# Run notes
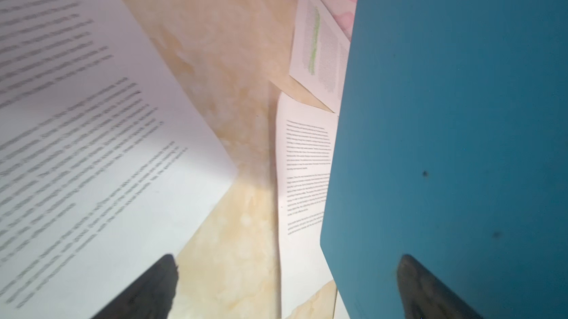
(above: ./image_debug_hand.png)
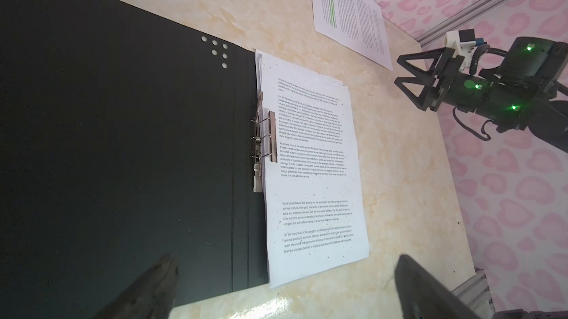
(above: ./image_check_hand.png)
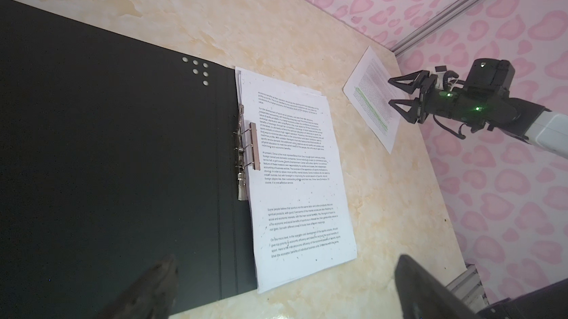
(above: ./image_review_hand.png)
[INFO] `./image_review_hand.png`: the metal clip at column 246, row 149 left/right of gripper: left
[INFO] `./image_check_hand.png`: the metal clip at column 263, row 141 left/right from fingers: left 0.026 meters
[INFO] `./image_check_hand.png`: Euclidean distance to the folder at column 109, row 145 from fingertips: 0.219 meters
